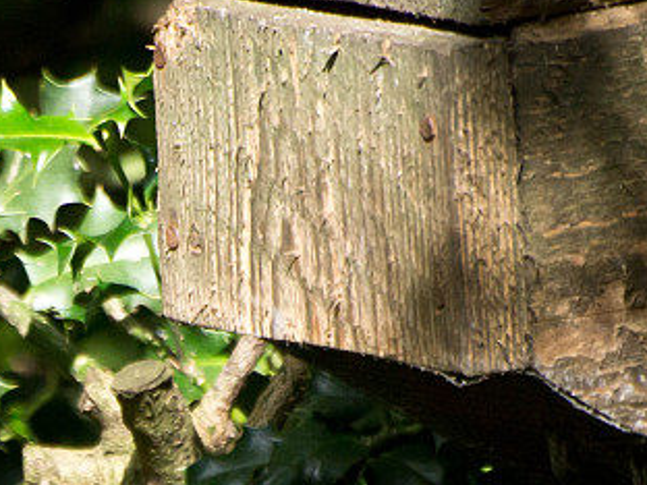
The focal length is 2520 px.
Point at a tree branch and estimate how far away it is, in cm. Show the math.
Position in the image: (227, 396)
Opposite edges: (206, 448), (249, 334)
Size in the image = sqrt((249 - 206)^2 + (448 - 334)^2) = 122 px
Physical size: about 4.6 cm
Depth = focal length * physical size / size in the image = 2520 * 4.6 / 122 = 95.0 cm
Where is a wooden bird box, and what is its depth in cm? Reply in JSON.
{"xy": [573, 164], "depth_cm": 64.9}
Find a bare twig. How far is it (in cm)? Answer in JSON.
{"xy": [123, 473], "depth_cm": 93.7}
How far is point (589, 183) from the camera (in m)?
0.65
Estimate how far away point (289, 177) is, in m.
0.69
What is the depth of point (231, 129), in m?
0.70
